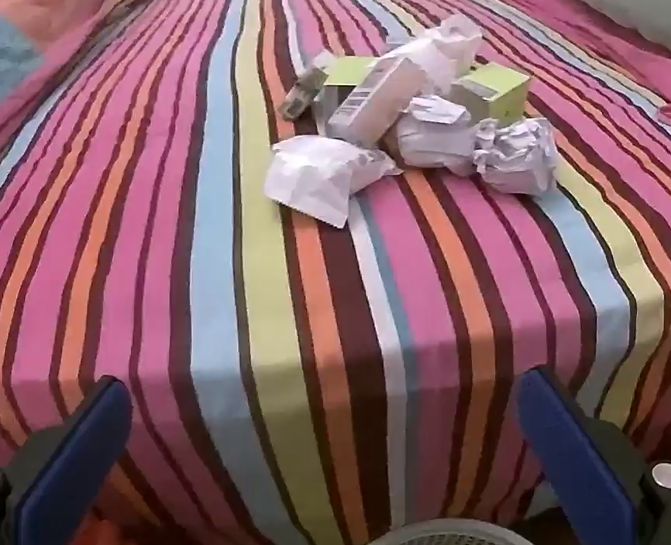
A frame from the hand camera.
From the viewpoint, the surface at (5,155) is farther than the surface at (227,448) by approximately 17.9 cm.
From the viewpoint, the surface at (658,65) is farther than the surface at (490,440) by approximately 18.0 cm.
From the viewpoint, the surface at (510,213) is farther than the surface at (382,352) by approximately 6.6 cm.
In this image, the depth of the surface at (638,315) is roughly 29.6 cm.
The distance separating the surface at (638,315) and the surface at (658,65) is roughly 45.7 cm.
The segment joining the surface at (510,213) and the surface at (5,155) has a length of 57.2 cm.
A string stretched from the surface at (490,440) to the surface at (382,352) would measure 12.9 cm.
